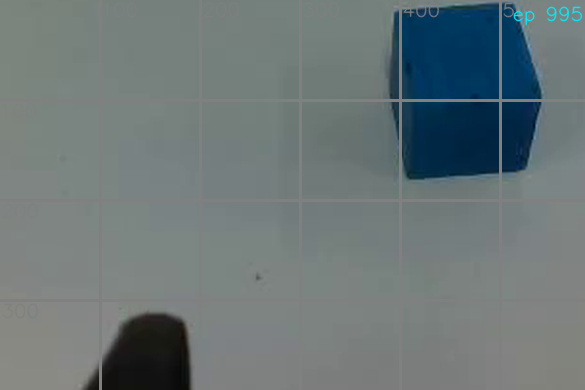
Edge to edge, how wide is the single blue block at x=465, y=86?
Approx. 6.1 centimeters.
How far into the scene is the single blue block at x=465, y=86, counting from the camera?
Approx. 43.6 centimeters.
